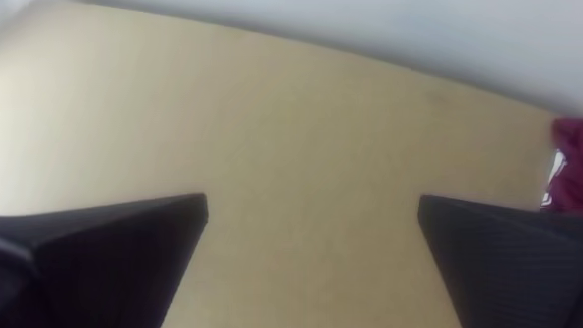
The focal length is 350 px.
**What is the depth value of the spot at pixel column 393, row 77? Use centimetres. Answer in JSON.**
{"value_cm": 41.8}

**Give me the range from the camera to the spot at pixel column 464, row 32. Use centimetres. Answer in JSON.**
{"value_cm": 45.5}

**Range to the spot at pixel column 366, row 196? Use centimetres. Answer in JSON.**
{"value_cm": 33.2}

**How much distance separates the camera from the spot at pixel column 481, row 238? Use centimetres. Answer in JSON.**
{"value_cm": 7.3}

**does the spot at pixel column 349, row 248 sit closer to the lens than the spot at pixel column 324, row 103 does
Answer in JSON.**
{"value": true}

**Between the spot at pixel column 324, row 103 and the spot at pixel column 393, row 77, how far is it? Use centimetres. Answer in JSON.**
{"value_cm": 10.2}

